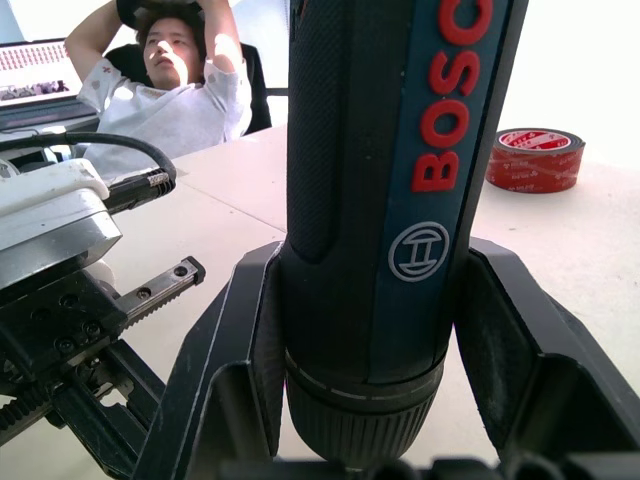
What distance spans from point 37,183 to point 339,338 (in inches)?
3.71

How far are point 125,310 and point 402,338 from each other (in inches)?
4.49

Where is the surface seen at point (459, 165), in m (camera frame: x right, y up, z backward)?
(0.022, 0.011, -0.062)

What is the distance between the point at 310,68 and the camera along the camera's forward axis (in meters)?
0.061

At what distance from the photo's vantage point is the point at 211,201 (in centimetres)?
47.8

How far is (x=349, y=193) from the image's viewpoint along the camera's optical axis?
0.062 metres

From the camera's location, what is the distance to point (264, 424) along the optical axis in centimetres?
6.6

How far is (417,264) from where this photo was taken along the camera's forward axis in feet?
0.218

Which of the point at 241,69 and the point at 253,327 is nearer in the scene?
the point at 253,327

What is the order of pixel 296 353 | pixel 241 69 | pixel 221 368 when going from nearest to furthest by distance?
pixel 221 368 → pixel 296 353 → pixel 241 69

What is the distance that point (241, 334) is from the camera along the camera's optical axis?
0.062 meters

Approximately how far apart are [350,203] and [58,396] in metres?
0.128

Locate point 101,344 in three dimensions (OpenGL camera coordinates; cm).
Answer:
(-7.8, -3.8, -13.8)

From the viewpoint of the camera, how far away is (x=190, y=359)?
0.200ft

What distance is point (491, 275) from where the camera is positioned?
0.071 meters

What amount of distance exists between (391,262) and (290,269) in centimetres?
2.0

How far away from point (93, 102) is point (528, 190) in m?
1.091

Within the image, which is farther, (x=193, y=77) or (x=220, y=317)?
(x=193, y=77)

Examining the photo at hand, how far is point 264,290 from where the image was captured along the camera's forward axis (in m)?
0.071

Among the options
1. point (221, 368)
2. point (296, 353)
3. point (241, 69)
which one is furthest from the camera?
point (241, 69)

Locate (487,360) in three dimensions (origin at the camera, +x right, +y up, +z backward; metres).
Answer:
(0.030, -0.022, -0.070)

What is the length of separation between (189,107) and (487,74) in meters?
1.022

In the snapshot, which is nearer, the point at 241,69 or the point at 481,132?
the point at 481,132
